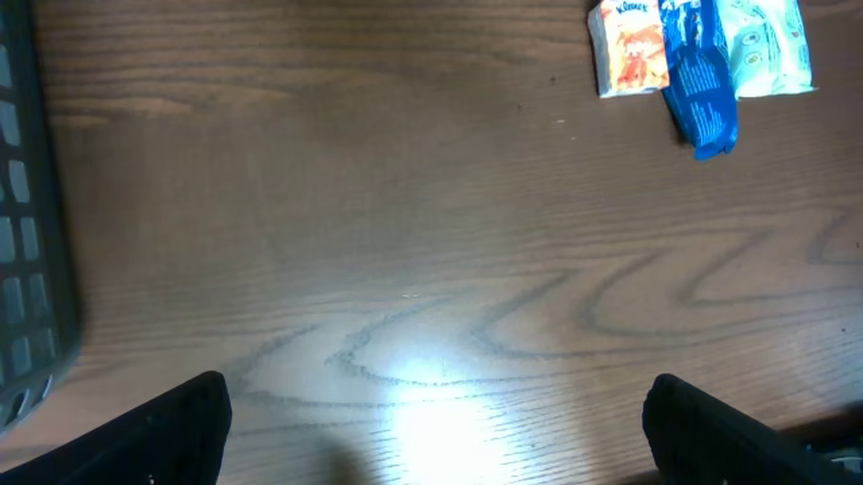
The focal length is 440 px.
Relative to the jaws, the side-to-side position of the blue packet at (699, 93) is 22.4 centimeters right.
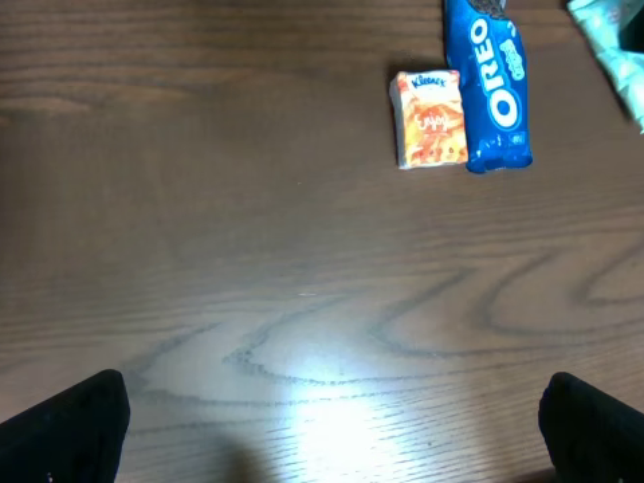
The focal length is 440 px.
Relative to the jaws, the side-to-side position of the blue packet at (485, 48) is 12.0 centimeters right.
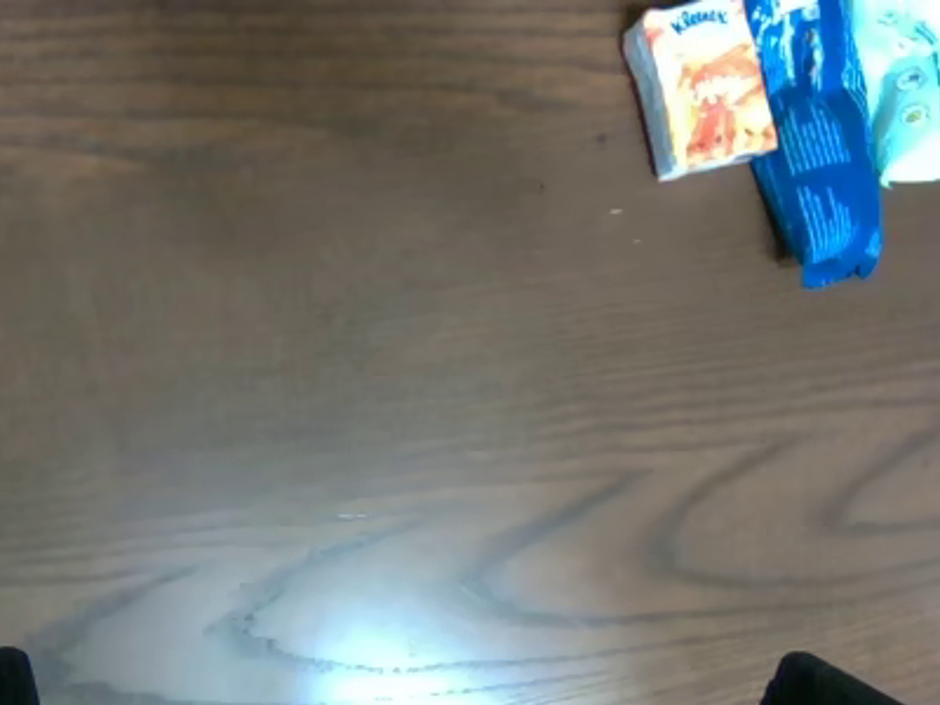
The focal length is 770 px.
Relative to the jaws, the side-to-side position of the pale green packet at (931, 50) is 26.5 centimeters right.
